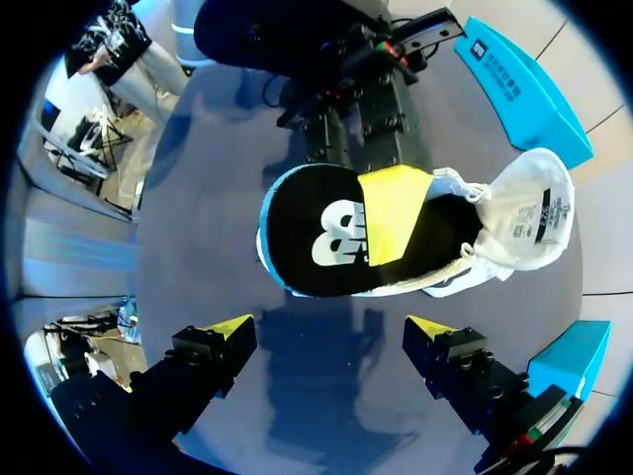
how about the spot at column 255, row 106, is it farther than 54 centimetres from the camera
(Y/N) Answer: N.
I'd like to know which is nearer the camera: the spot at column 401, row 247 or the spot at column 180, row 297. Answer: spot at column 401, row 247
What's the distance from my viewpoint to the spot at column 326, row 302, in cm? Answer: 20.8
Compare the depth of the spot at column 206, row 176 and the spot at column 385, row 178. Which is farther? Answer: spot at column 206, row 176
